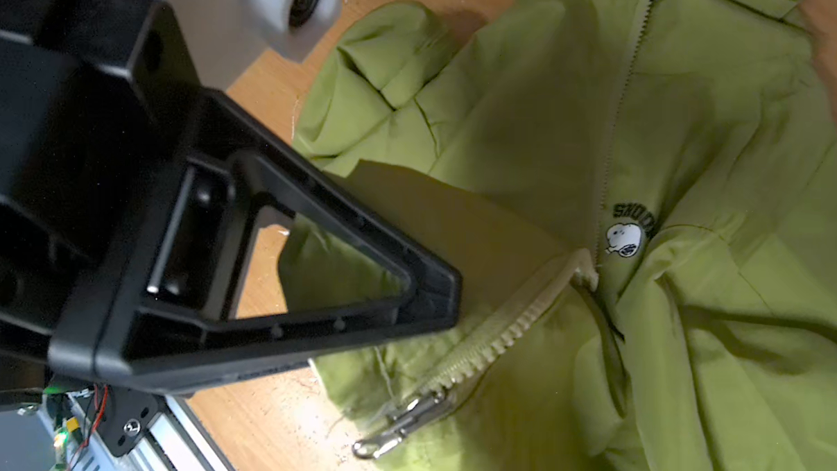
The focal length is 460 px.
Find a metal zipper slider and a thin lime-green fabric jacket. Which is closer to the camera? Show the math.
Metal zipper slider: pixel (426, 408), depth ≈ 12.3 cm
Thin lime-green fabric jacket: pixel (610, 157), depth ≈ 37.2 cm
Depths: 12.3 < 37.2
Answer: metal zipper slider
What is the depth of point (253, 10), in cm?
14.0
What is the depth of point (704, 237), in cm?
31.3
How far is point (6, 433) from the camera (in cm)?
50.3
